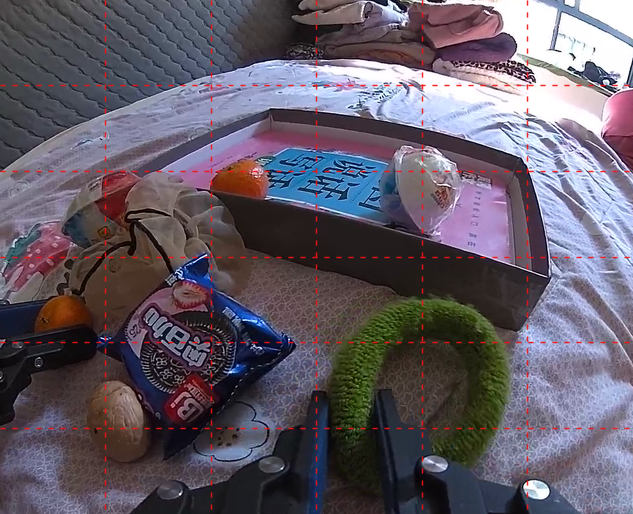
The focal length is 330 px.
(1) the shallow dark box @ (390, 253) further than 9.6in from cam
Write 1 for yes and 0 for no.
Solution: 0
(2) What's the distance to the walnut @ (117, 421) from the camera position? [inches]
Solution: The depth is 3.8in.
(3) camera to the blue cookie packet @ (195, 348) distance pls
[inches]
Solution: Its depth is about 4.6in.
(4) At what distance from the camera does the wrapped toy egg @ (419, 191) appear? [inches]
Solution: I'd estimate 7.2in.
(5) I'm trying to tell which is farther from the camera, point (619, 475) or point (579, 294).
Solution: Point (579, 294).
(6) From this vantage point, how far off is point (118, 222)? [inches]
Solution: It's about 7.4in away.
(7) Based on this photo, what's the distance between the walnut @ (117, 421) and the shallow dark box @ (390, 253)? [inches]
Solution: Straight line: 5.7in.
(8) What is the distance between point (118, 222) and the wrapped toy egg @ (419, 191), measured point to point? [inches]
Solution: I get 7.3in.
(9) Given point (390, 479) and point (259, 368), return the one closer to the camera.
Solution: It looks like point (390, 479) is nearer.
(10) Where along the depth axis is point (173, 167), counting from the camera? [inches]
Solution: It's 11.2in away.
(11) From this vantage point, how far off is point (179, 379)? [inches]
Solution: Its depth is about 4.4in.
